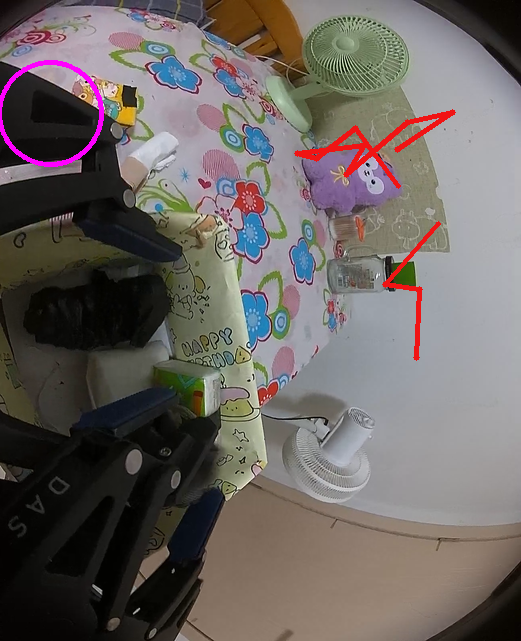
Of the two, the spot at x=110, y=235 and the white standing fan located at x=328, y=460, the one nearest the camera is the spot at x=110, y=235.
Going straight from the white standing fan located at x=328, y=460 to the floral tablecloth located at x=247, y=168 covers 70.0 centimeters.
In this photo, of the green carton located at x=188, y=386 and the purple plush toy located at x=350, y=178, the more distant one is the purple plush toy.
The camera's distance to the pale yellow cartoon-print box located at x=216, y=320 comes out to 16.3 centimeters.
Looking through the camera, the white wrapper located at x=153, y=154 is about 18.1 centimeters away.
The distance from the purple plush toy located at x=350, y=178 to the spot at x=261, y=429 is 47.7 centimeters.
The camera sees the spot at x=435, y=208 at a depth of 38.6 centimeters.
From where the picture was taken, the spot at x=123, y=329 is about 15.6 centimeters away.
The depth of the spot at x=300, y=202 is 41.4 centimeters.
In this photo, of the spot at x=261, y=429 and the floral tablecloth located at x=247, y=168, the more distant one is the floral tablecloth located at x=247, y=168.
